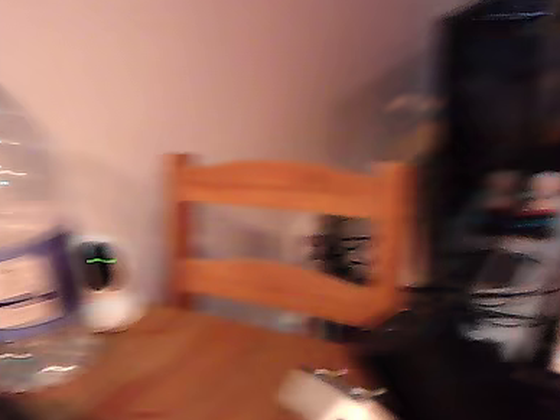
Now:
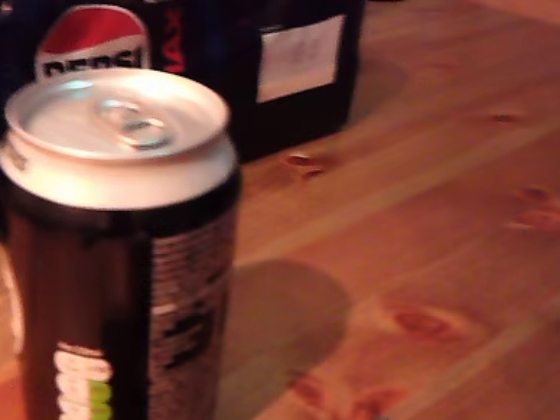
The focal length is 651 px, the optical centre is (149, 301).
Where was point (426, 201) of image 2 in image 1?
out of view
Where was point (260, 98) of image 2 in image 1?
out of view
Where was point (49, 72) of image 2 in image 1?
out of view
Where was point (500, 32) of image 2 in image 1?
[197, 348]
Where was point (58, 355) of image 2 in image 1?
out of view
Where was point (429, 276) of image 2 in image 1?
out of view
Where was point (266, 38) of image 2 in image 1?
out of view
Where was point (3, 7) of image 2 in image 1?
out of view
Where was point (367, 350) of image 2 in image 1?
out of view
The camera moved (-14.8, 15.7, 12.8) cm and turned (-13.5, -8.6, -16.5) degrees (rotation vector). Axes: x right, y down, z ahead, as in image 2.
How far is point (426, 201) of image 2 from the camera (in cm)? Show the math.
In image 1: out of view, so can't triangulate
Depth by eye ~ 35.7 cm
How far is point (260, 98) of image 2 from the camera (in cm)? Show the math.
In image 1: out of view, so can't triangulate
Depth by eye ~ 36.3 cm
